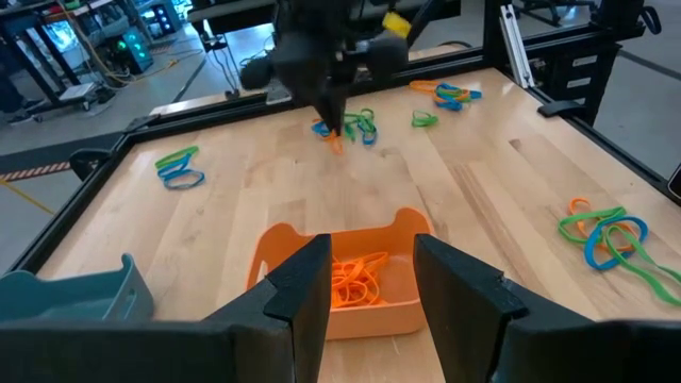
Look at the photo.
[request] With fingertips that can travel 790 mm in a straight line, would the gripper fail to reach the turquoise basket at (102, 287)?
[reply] no
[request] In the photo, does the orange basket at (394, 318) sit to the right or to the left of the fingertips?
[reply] right
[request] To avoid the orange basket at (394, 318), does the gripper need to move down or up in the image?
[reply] up
